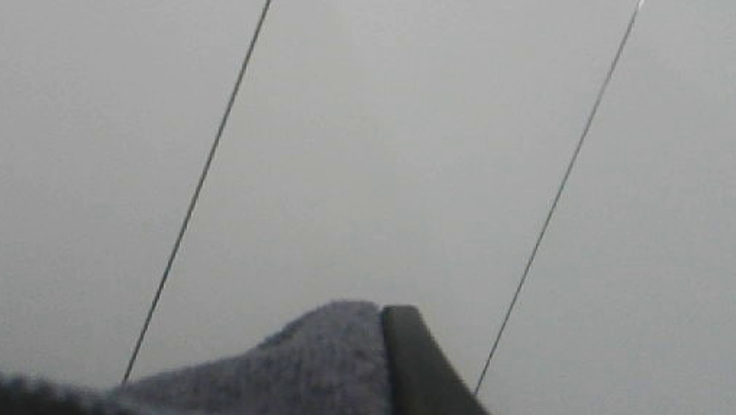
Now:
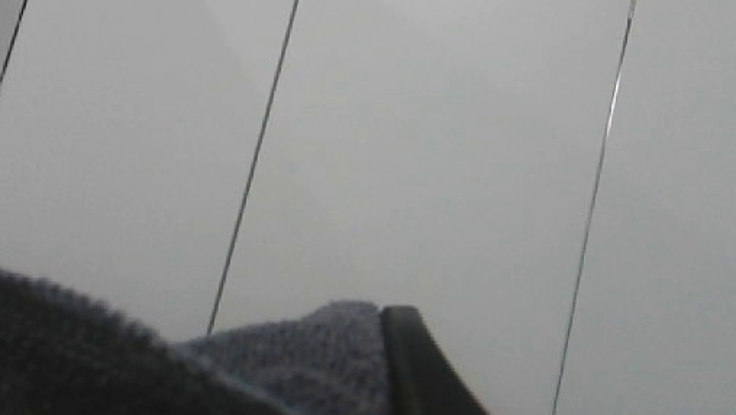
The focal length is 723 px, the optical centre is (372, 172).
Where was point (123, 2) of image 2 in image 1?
out of view
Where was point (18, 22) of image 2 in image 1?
out of view
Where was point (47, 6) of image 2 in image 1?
out of view
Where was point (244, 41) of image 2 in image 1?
out of view
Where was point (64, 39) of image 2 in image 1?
out of view
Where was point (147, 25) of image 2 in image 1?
out of view
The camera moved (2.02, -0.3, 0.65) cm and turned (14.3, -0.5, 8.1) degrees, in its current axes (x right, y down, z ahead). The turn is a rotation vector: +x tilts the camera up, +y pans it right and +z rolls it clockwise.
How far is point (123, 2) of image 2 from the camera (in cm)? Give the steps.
Match in image 1: out of view, so can't triangulate
Depth by eye ≈ 60.0 cm
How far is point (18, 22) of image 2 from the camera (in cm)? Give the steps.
Match in image 1: out of view, so can't triangulate
Depth by eye ≈ 61.4 cm
